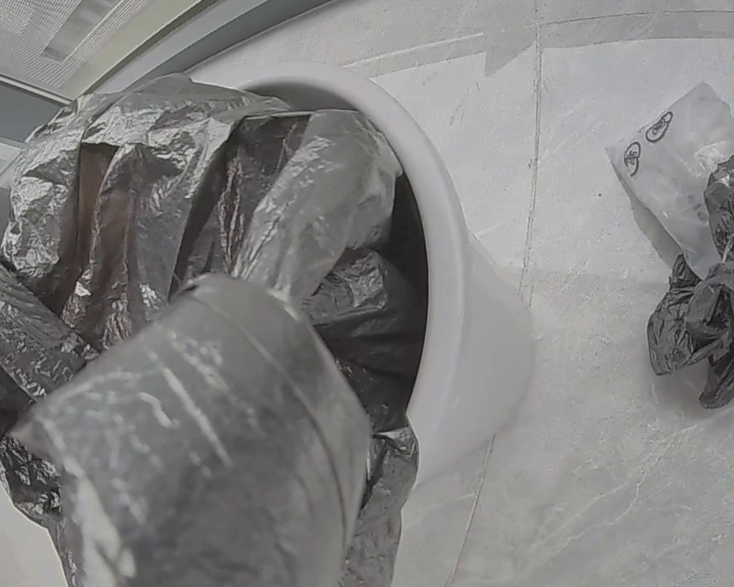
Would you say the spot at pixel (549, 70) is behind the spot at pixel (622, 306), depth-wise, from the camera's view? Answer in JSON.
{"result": true}
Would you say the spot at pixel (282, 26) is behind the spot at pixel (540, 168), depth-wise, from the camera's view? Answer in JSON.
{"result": true}
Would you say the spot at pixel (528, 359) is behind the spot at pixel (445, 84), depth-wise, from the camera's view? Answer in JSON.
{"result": false}
